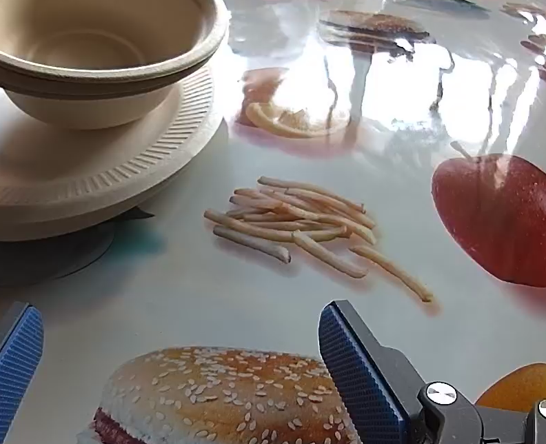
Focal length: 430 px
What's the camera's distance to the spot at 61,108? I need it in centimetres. The spot at 61,108 lies at roughly 15.6 cm from the camera.
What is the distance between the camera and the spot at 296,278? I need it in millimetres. The spot at 296,278 is at a depth of 155 mm.
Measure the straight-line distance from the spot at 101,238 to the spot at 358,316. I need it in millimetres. The real-world distance between the spot at 101,238 and the spot at 358,316 is approximately 108 mm.
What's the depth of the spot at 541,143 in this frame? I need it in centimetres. The spot at 541,143 sits 21.5 cm from the camera.
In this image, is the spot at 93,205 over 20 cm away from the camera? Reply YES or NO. NO
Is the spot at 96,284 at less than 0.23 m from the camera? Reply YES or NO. YES
